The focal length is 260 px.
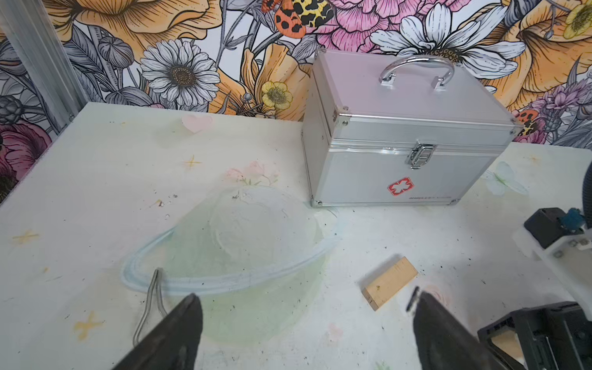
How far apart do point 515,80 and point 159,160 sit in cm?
67.0

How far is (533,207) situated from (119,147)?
712 millimetres

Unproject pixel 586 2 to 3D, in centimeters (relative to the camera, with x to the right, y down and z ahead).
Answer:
(47.3, -27.7, 37.9)

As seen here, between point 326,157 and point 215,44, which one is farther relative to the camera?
point 215,44

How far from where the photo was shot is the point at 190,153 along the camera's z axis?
0.432m

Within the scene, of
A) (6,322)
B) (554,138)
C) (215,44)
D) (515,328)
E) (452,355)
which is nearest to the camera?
(452,355)

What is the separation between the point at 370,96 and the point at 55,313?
1.291 feet

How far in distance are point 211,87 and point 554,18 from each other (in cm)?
60.5

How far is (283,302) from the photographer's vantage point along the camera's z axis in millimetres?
314

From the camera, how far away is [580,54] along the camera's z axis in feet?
1.459

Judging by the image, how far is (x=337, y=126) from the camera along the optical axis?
0.285m

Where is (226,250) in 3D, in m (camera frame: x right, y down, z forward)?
(-0.087, 0.075, 0.343)

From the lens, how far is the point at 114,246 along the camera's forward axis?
33.0cm

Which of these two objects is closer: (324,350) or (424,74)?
(324,350)

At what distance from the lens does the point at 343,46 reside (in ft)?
1.395

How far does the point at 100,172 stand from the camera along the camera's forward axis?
39.0cm

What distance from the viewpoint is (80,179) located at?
379mm

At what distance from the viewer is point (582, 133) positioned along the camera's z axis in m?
0.594

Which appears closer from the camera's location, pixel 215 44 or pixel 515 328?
pixel 515 328

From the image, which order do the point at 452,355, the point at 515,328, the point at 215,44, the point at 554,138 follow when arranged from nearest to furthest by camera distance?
the point at 452,355 < the point at 515,328 < the point at 215,44 < the point at 554,138

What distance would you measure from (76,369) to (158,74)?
0.393 meters

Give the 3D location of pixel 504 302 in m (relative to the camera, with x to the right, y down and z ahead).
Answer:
(0.275, 0.143, 0.344)

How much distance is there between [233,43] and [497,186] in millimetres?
537
